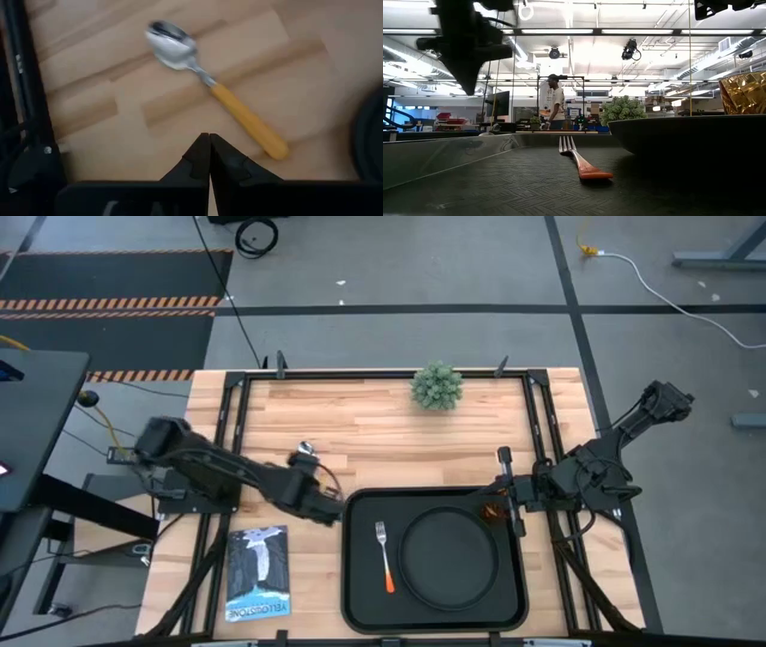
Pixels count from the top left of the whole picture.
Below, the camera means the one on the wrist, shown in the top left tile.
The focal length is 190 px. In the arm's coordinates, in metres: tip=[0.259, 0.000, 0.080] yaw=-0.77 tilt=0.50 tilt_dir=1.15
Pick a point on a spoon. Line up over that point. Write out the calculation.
Spoon: at (209, 84)
Where the gripper would land: (220, 139)
Gap right in the image ≈ -0.010 m
Gap up in the image ≈ 0.058 m
Image right, in the arm's axes = (cos(yaw), sin(yaw)) = (cos(-0.77), sin(-0.77)) = (0.718, -0.696)
Image up, in the arm's axes = (-sin(yaw), cos(yaw)) = (0.696, 0.718)
Move = gap right * image right + gap up * image up = -0.010 * (0.718, -0.696) + 0.058 * (0.696, 0.718) = (0.033, 0.049) m
Goal = tip + move = (0.259, 0.000) + (0.033, 0.049) = (0.292, 0.049) m
Length of the move = sqrt(0.033^2 + 0.049^2) = 0.059 m
Lined up before moving (within 0.02 m)? 0.059 >= 0.02, so no
